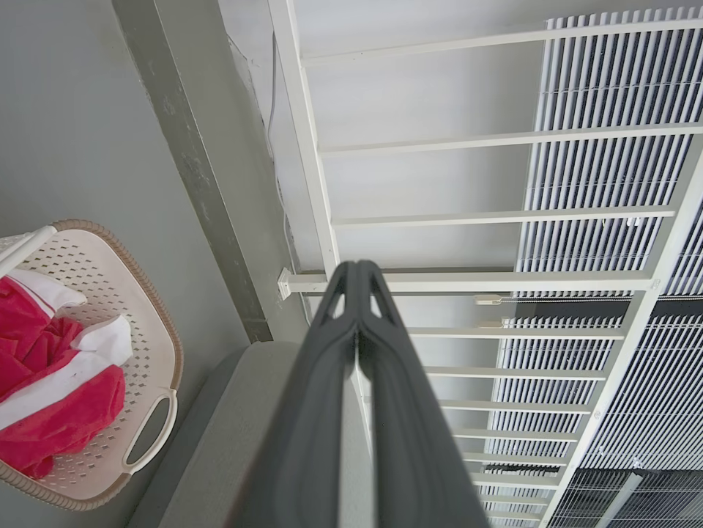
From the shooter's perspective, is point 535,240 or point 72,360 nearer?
point 72,360

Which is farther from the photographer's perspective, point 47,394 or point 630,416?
point 630,416

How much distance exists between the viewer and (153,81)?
61.5cm

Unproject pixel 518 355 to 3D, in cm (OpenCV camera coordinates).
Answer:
(52.6, 28.6, 113.1)

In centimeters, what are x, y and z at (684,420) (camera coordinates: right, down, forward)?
(115.9, 54.7, 121.6)

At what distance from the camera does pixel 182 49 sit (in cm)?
61.9

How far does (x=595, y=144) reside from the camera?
0.742 metres

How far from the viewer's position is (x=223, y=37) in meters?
0.757

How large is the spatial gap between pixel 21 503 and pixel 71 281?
27.7 cm

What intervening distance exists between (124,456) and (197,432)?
21.4 cm

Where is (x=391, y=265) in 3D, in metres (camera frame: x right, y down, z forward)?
(0.138, 0.002, 1.236)

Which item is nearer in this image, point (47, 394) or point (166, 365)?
point (47, 394)

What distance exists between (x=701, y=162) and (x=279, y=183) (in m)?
1.006

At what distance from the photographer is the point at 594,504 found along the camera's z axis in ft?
5.245

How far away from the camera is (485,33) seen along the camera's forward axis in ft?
2.656

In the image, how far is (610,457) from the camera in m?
1.386

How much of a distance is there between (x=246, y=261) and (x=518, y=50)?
82.5 cm

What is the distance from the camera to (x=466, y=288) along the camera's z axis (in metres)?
0.985

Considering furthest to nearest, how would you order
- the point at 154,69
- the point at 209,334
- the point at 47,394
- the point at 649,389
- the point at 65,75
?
the point at 649,389, the point at 209,334, the point at 154,69, the point at 65,75, the point at 47,394

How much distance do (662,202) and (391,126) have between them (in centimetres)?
67.1

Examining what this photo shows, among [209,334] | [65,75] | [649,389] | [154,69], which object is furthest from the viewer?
[649,389]

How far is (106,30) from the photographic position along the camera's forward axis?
538 millimetres

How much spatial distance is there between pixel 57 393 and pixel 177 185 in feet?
1.510
